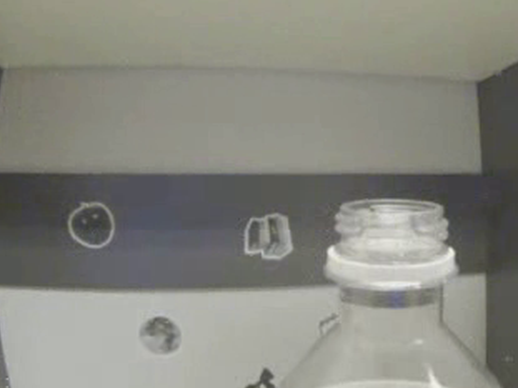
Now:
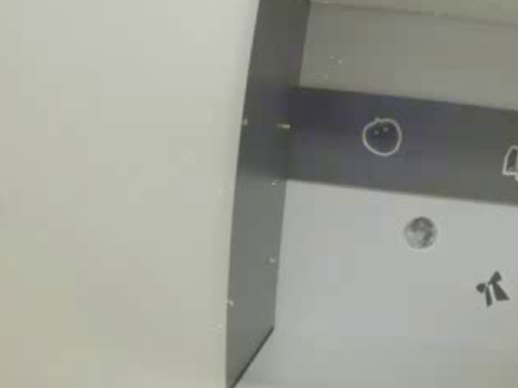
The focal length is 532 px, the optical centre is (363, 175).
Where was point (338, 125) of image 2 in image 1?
[40, 216]
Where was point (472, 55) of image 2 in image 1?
[187, 110]
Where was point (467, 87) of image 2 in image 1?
[184, 149]
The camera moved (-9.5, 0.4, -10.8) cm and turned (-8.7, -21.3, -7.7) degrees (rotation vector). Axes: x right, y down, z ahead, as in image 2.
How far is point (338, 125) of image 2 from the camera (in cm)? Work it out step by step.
In image 1: (40, 216)
Lens distortion: too large to triangulate
Depth by eye ≈ 61.5 cm
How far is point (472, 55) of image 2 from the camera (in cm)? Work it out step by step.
In image 1: (187, 110)
Lens distortion: too large to triangulate
Depth by eye ≈ 60.0 cm
